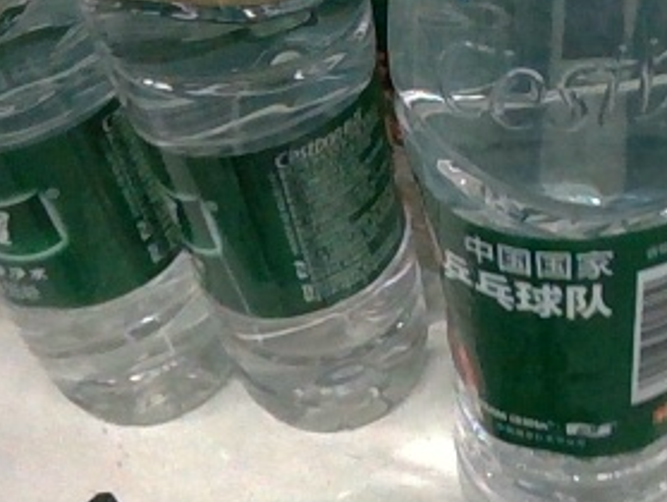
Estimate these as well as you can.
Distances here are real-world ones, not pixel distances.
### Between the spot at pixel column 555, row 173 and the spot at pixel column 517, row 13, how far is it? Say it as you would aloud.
One inch

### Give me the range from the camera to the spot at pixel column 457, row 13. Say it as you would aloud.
Five inches

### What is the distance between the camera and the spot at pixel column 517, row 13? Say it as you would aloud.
Five inches

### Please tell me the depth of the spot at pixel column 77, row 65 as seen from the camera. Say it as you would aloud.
Nine inches

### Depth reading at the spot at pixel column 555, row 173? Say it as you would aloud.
Five inches

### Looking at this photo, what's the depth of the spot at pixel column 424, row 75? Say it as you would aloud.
Five inches

